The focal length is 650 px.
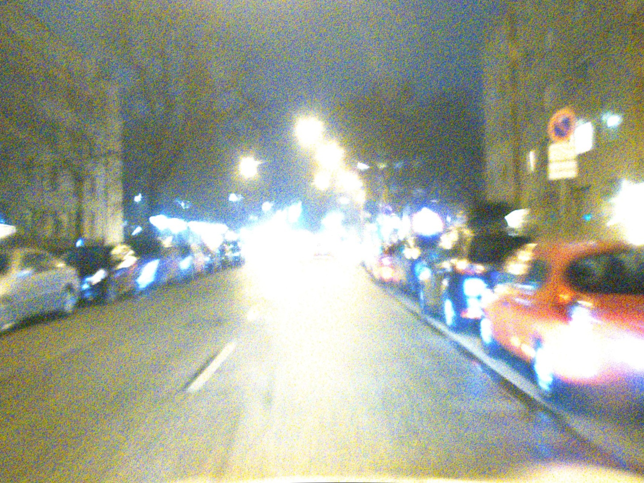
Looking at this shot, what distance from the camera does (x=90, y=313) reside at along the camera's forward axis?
14348 millimetres

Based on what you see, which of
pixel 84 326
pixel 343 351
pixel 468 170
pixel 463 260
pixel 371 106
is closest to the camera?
pixel 343 351

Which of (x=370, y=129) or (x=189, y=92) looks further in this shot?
(x=370, y=129)

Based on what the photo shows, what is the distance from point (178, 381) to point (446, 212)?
54303 mm

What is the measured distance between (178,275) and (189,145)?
1923 centimetres

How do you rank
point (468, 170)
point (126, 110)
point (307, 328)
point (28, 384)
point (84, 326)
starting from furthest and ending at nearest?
point (468, 170)
point (126, 110)
point (84, 326)
point (307, 328)
point (28, 384)

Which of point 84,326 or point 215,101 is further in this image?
point 215,101

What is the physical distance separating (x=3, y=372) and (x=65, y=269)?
631cm

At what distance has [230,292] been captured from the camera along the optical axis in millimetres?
18703

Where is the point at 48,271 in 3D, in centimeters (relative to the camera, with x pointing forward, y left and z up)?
(1274, 528, -55)

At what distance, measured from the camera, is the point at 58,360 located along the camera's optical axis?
8383 mm

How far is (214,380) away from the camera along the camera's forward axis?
7201 mm

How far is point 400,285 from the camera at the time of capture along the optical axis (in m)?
21.4

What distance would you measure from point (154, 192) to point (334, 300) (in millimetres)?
25574

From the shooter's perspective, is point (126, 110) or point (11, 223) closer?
point (126, 110)

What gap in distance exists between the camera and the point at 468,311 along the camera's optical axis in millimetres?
10307

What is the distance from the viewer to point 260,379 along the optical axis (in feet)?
24.0

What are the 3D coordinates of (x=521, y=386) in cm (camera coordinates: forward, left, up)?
(698, -216, -149)

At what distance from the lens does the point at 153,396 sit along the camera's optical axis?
6.56 meters

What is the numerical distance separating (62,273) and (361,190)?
21.4 meters

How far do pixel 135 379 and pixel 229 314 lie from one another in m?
6.06

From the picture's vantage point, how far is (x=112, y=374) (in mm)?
7452

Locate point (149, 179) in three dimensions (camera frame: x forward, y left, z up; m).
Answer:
(38.92, 10.24, 3.51)
